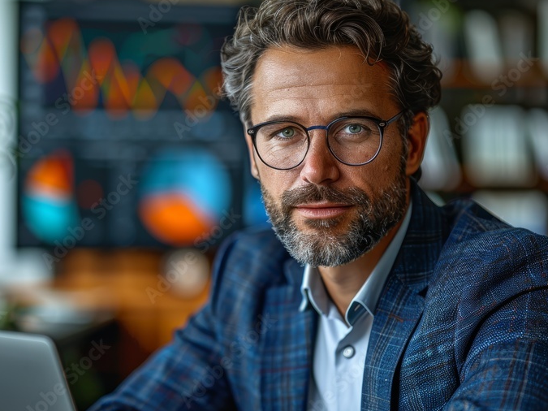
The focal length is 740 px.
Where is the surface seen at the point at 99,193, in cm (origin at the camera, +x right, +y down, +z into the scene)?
(-81, -5, 339)

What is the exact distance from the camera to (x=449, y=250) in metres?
1.26

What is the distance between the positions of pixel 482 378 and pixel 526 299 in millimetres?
153

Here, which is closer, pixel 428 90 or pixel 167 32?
pixel 428 90

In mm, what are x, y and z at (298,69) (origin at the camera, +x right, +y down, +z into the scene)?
(42, -232, 1257)

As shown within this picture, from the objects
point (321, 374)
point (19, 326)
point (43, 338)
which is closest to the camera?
point (43, 338)

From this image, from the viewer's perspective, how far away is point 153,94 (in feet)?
11.2

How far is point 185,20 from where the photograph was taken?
339cm

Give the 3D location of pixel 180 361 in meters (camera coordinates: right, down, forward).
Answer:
(-0.19, 0.32, 1.50)

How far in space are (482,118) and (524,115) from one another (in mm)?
198

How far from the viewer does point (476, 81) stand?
3.28 metres

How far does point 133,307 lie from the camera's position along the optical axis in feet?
11.0

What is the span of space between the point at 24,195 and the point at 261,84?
2.27 metres

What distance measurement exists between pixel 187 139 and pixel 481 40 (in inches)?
54.9

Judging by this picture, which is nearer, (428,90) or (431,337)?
(431,337)

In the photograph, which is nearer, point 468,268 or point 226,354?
point 468,268

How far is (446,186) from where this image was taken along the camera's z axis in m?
3.28

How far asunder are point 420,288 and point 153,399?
564mm

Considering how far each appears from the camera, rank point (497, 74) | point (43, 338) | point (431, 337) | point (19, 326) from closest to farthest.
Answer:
point (43, 338) < point (431, 337) < point (19, 326) < point (497, 74)

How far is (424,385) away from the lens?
3.80 ft

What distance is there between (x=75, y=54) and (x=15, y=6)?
0.33 metres

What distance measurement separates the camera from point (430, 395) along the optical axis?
1.15 metres

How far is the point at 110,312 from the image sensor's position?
3161 mm
